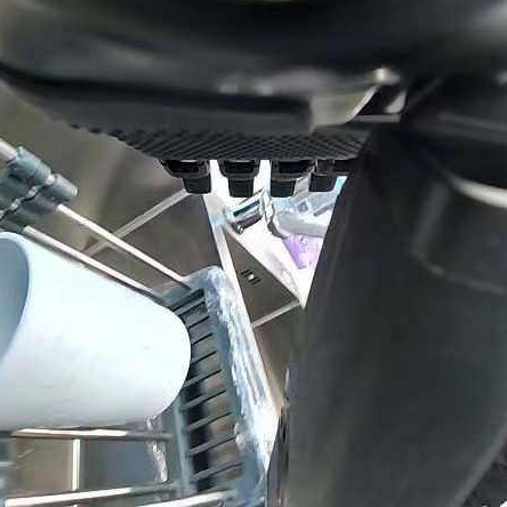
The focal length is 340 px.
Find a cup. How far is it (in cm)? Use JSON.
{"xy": [23, 340], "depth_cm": 12.9}
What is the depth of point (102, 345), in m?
0.16
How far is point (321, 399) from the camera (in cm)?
6.2
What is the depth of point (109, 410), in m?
0.17
